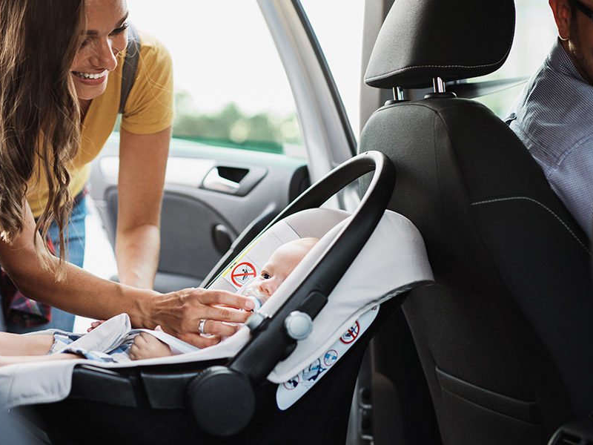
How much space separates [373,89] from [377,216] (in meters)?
0.99

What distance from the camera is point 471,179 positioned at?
1.31 meters

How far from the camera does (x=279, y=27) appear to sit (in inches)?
98.9

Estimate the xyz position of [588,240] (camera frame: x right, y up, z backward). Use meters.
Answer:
(0.52, -0.03, -1.35)

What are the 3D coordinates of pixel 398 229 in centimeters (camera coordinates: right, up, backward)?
(18, -1, -134)

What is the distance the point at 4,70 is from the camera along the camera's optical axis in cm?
138

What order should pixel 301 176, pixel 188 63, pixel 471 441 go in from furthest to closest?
pixel 188 63
pixel 301 176
pixel 471 441

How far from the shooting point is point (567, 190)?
1373mm

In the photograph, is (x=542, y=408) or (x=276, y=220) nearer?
(x=542, y=408)

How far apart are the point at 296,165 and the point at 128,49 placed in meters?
1.07

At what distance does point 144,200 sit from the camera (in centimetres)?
193

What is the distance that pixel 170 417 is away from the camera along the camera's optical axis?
118 centimetres

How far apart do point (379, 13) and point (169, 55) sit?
0.62 metres

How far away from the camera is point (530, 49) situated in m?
1.95

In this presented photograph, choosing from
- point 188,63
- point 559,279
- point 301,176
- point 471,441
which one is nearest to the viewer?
point 559,279

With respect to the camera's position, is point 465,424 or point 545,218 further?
point 465,424

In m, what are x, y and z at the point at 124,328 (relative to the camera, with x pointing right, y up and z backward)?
(-0.32, -0.20, -1.39)

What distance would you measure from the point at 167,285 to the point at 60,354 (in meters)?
1.60

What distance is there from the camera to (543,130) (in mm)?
1473

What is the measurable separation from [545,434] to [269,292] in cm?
59

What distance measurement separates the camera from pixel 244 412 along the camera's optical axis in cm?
114

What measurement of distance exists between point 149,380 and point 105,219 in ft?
6.32
